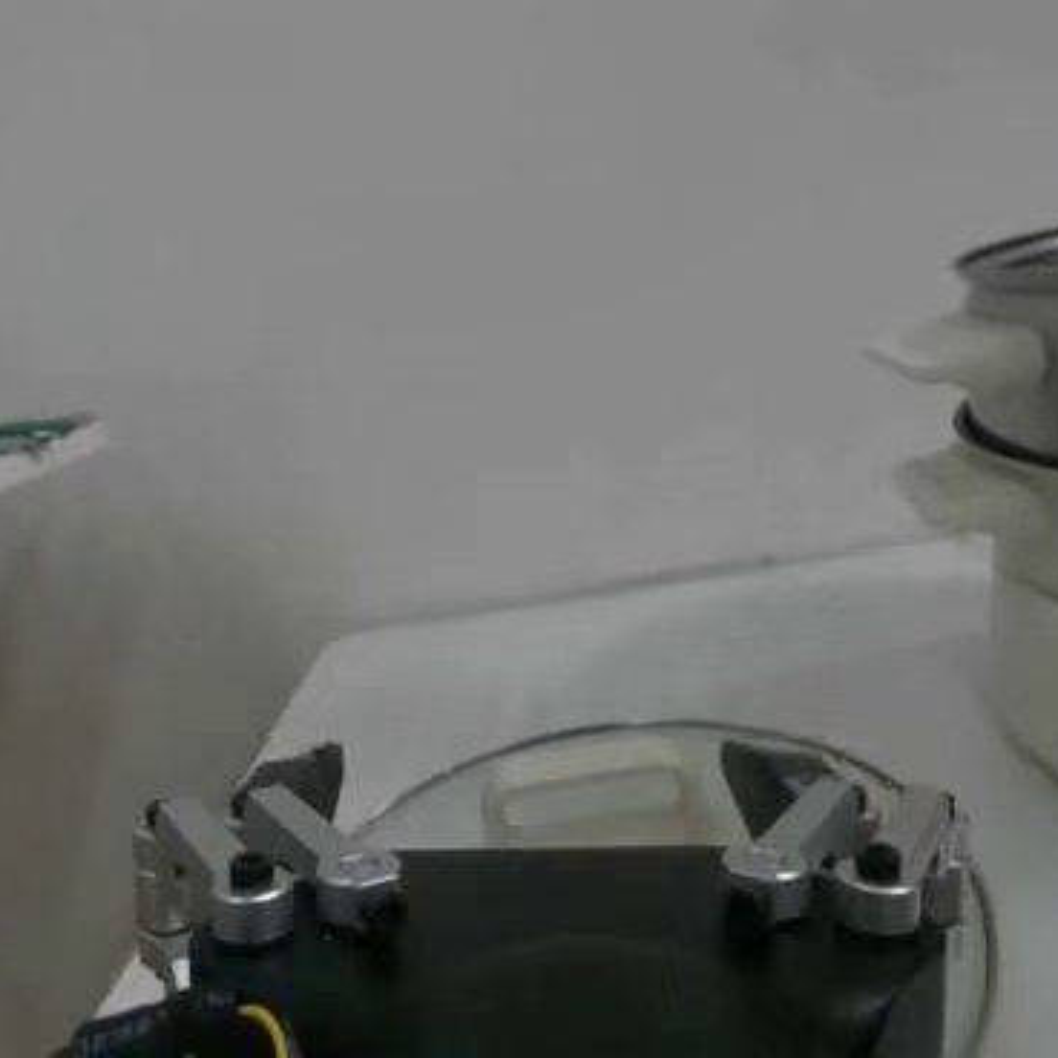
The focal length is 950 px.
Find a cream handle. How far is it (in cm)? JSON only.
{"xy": [973, 355], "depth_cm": 35.5}
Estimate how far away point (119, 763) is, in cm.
82.1
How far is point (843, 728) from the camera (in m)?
0.479
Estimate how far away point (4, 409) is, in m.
0.738
